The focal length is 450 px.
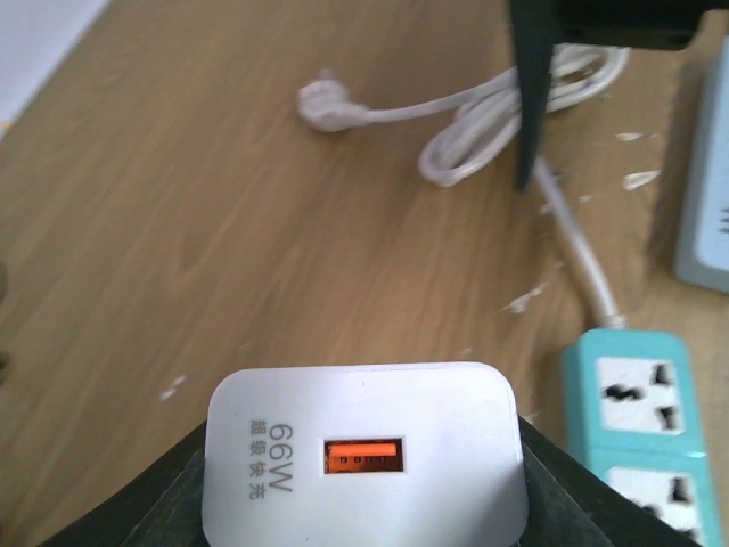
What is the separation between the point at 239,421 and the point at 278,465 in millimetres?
10

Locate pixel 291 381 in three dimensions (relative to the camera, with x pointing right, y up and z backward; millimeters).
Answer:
(-13, -18, -80)

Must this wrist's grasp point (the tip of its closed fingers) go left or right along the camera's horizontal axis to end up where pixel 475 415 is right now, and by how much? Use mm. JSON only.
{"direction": "right", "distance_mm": 19}

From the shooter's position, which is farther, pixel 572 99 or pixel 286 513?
pixel 572 99

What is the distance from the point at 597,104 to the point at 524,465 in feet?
1.02

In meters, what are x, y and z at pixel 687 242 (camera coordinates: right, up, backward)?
(0.179, 0.020, -0.243)

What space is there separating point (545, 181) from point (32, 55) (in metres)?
0.46

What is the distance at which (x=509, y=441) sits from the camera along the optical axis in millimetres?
78

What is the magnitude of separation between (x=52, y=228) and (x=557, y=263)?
0.36 meters

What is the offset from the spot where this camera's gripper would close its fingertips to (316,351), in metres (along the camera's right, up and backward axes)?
(-0.029, -0.009, -0.172)

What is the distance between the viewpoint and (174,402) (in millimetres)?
267

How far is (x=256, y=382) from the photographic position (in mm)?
81

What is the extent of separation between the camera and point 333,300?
279mm

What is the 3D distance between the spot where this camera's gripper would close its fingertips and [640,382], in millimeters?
172

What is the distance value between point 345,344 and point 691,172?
0.777ft

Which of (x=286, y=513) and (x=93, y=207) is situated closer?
(x=286, y=513)

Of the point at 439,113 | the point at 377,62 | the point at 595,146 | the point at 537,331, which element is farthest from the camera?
the point at 377,62

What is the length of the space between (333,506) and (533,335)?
0.677 ft

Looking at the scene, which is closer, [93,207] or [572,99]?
[572,99]

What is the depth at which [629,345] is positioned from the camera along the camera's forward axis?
21.5 cm

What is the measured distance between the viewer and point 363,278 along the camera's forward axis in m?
0.28

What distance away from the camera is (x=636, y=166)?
286 millimetres

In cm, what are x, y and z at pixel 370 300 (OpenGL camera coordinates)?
(0.5, -1.3, -27.5)

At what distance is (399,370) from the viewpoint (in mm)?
82

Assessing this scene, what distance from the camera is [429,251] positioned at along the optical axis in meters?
0.28

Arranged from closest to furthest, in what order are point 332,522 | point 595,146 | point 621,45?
point 332,522, point 621,45, point 595,146

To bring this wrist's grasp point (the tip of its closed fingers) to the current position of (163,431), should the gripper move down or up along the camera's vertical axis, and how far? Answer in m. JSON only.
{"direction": "down", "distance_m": 0.056}
